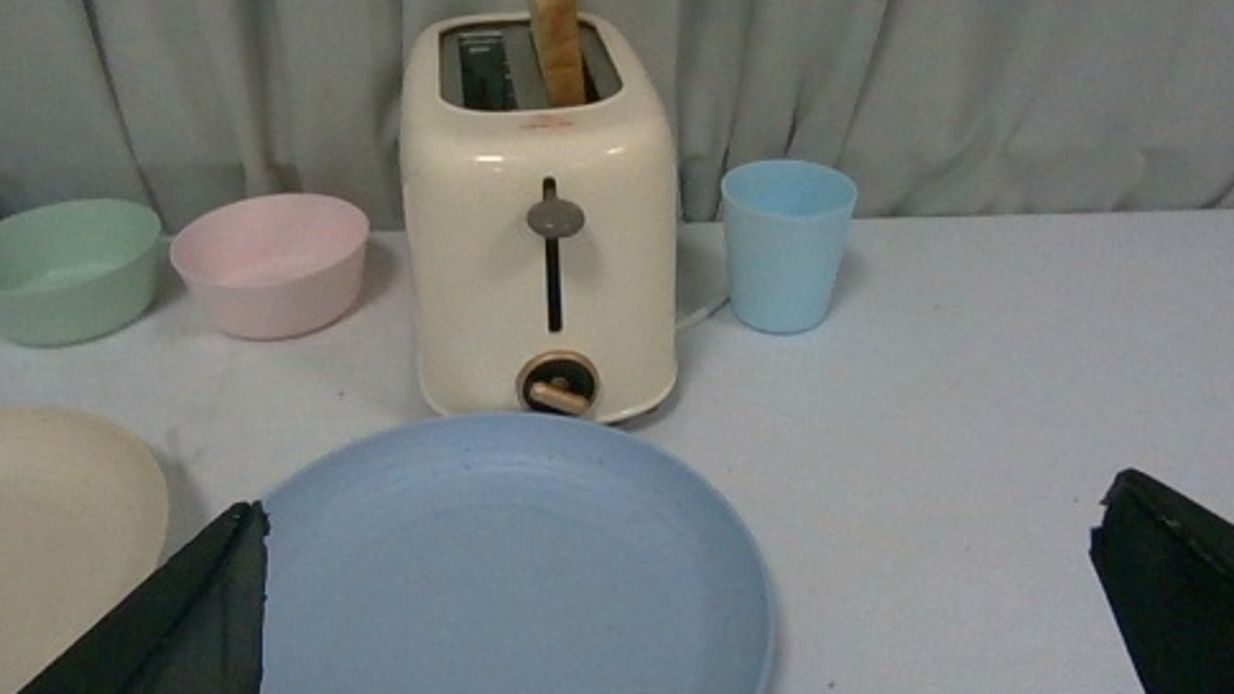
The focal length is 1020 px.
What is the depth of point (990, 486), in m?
0.48
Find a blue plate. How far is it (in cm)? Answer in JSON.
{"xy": [518, 639], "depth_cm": 40.3}
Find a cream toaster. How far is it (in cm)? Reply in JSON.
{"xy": [541, 210], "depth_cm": 43.6}
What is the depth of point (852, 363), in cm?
57.5
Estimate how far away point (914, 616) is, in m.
0.41
